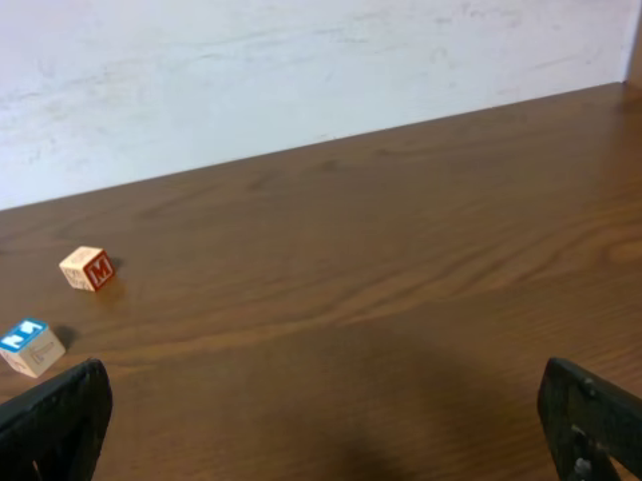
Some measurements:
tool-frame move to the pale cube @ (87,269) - left: 21.4 cm, down: 12.1 cm, forward: 27.8 cm
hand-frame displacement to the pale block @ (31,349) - left: 21.6 cm, down: 13.9 cm, forward: 18.6 cm
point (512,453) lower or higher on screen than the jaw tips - lower
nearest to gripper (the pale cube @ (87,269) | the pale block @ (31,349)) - the pale block
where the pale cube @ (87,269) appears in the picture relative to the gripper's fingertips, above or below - above
